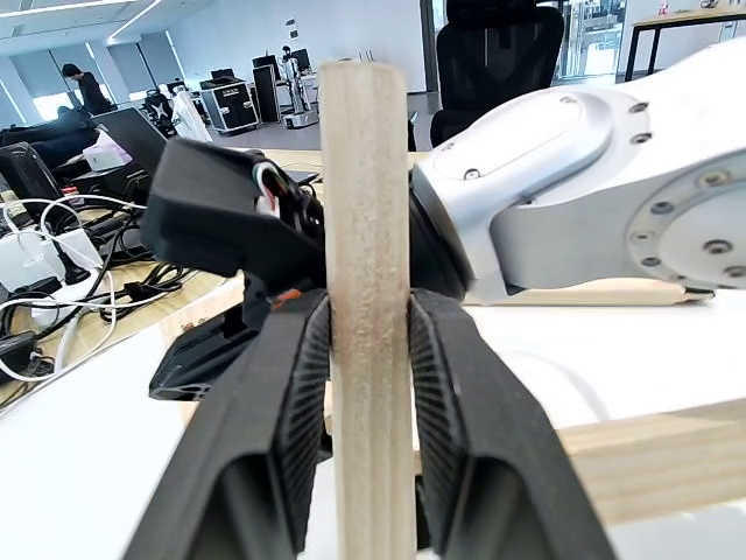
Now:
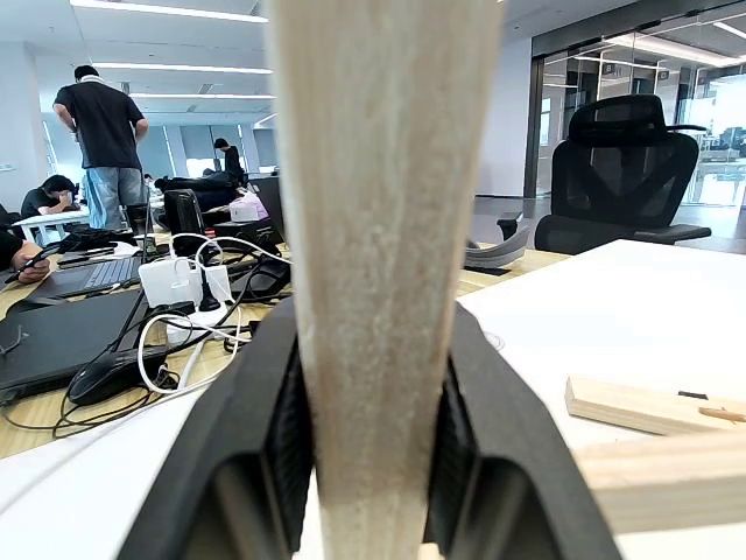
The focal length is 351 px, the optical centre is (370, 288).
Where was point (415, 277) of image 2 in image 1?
moved
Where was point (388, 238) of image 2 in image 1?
moved
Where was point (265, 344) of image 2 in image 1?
on the gripper
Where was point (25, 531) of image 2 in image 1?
out of view
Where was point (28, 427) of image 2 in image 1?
out of view
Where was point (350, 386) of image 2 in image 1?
moved
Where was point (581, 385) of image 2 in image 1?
hidden
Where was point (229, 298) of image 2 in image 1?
[97, 263]
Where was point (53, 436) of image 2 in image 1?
out of view
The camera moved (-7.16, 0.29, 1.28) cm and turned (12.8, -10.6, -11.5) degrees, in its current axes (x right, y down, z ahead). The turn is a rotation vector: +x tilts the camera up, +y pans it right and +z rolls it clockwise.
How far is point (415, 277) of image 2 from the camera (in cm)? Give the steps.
Same point in image 1: it moved, so can't triangulate
Estimated depth ≈ 5.2 cm
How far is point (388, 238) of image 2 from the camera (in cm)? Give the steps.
Same point in image 1: it moved, so can't triangulate
Estimated depth ≈ 5.0 cm
